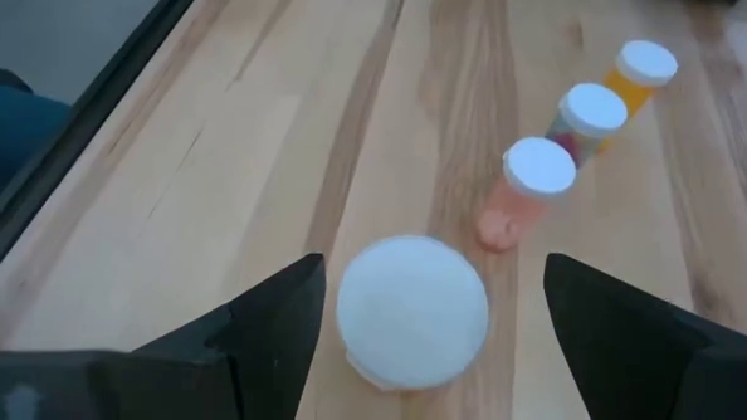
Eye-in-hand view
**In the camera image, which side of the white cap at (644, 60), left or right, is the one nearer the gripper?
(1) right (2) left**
2

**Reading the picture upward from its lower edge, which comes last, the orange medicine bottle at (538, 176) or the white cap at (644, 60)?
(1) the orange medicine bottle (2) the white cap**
2

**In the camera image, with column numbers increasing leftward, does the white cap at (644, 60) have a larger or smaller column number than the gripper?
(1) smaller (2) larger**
1

